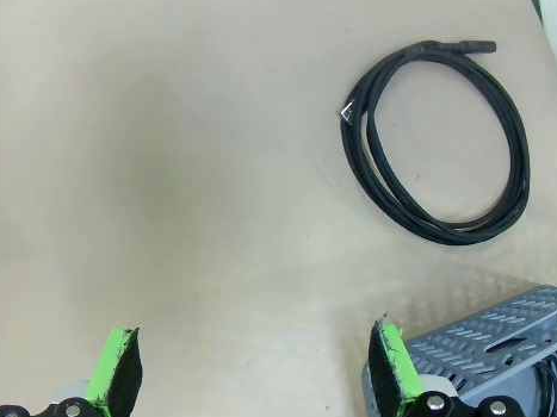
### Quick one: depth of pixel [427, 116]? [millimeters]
326 millimetres or so.

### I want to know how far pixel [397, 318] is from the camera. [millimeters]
It's about 313 millimetres away.

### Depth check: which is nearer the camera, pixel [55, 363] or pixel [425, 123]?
Pixel [55, 363].

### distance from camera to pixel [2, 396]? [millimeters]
The camera is 260 millimetres from pixel [2, 396].

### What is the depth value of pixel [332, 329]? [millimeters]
Approximately 304 millimetres.

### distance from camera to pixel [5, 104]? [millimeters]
Looks like 273 millimetres.

